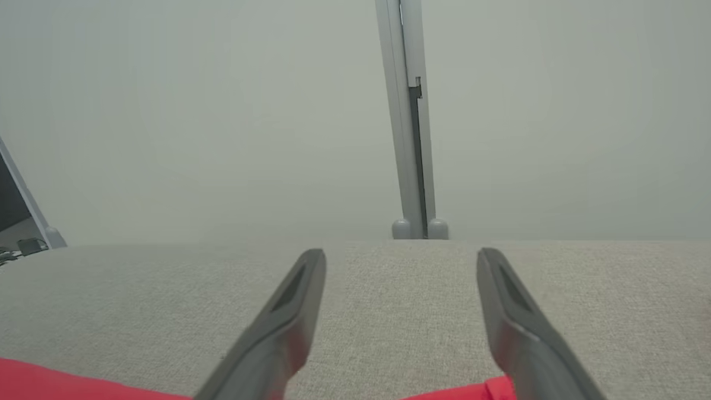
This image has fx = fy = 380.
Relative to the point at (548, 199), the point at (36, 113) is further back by 10.9 inches.
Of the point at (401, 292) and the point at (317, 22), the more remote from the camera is the point at (317, 22).
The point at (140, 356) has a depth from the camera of 11.1 inches.
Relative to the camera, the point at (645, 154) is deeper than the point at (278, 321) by 18.7 inches.
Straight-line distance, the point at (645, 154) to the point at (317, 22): 22.5 inches.
